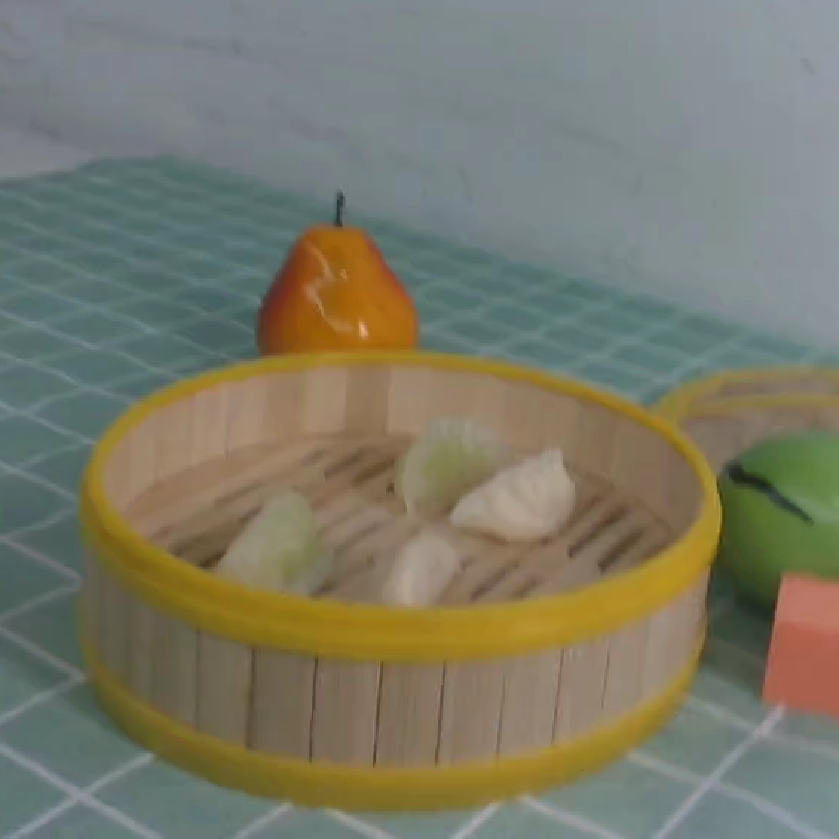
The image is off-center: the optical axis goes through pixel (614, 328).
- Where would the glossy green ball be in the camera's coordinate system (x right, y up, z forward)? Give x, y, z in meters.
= [0.074, -0.064, 0.518]
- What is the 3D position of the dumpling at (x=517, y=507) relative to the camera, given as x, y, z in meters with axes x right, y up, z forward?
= [-0.037, -0.068, 0.518]
